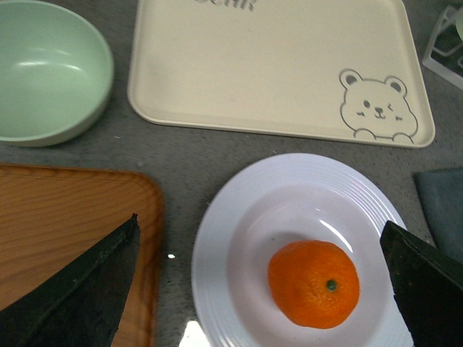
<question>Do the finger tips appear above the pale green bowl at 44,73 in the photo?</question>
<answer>Nope.</answer>
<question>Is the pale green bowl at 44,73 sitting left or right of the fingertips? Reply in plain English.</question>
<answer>Left, I think.</answer>
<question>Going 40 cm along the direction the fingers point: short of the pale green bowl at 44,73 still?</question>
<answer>nope</answer>
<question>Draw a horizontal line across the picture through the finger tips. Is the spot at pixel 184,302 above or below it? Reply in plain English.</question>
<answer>In the picture, the spot at pixel 184,302 is below the finger tips.</answer>
